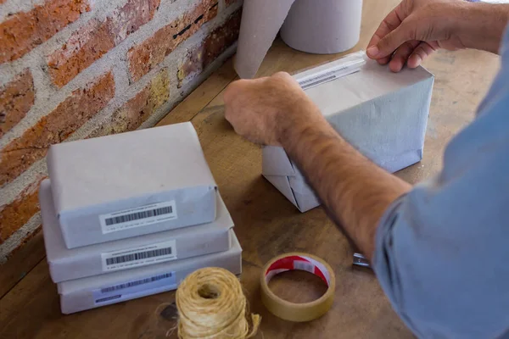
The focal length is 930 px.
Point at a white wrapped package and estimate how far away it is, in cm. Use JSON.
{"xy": [129, 246], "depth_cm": 118.9}
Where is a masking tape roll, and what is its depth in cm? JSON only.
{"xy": [298, 308], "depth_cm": 119.4}
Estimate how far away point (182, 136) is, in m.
1.280
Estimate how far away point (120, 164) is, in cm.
122.2
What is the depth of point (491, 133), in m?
0.871
